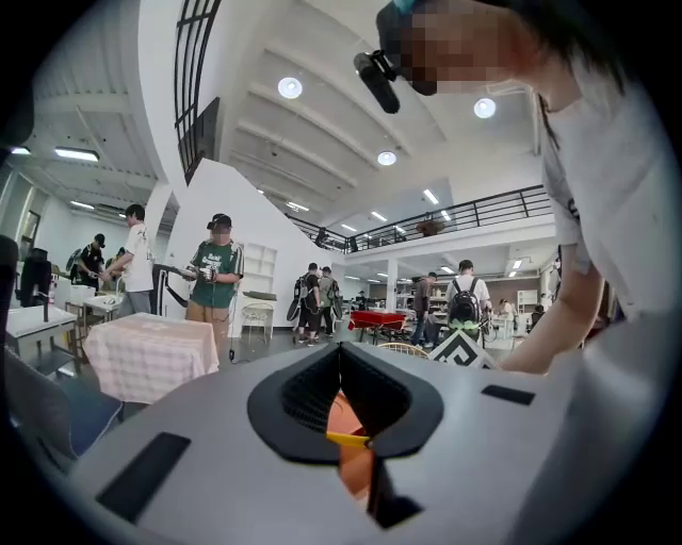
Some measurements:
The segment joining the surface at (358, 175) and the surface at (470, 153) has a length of 367.7 centimetres.
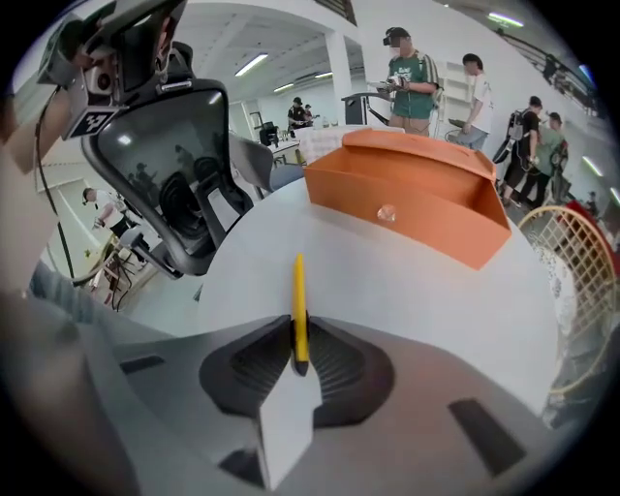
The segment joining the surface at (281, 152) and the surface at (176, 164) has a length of 159.9 centimetres.
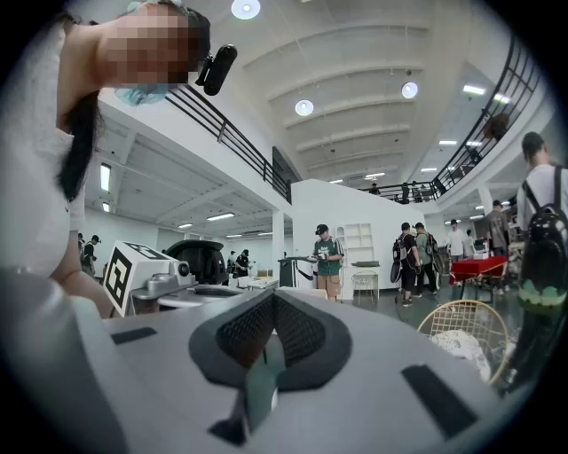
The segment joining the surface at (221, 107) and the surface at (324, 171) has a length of 488.1 centimetres.
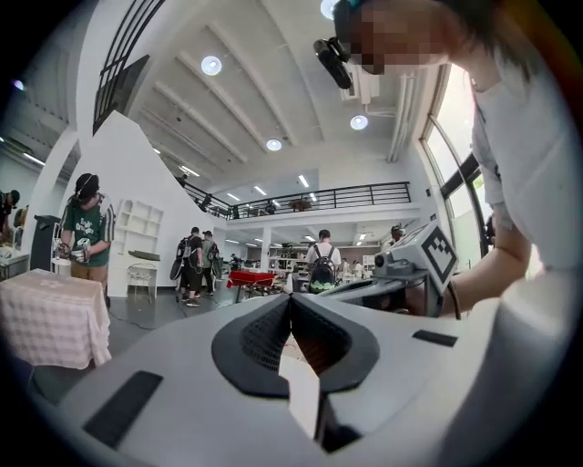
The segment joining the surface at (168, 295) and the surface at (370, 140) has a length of 788.3 centimetres.
